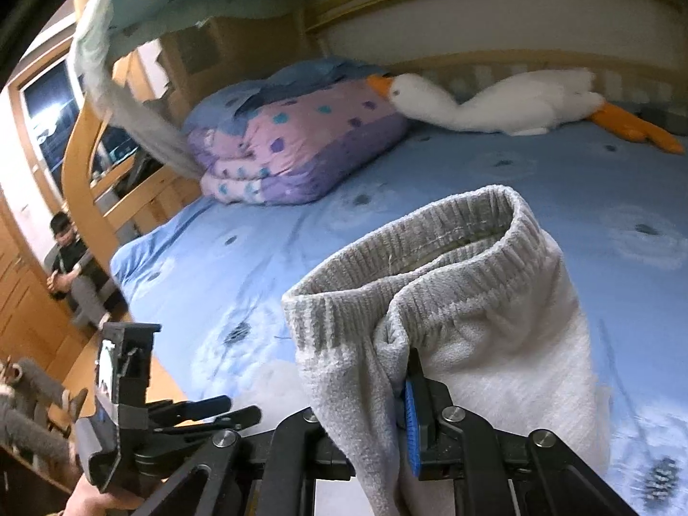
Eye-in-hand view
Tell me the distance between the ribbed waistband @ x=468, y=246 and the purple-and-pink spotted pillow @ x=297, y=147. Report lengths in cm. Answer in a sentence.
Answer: The actual distance between the ribbed waistband @ x=468, y=246 and the purple-and-pink spotted pillow @ x=297, y=147 is close to 63.8 cm.
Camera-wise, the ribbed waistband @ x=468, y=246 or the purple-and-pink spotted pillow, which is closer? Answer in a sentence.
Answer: The nearer to the camera, of the ribbed waistband @ x=468, y=246 and the purple-and-pink spotted pillow, is the ribbed waistband.
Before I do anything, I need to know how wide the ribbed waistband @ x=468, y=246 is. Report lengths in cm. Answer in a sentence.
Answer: The estimated width of the ribbed waistband @ x=468, y=246 is 4.3 cm.
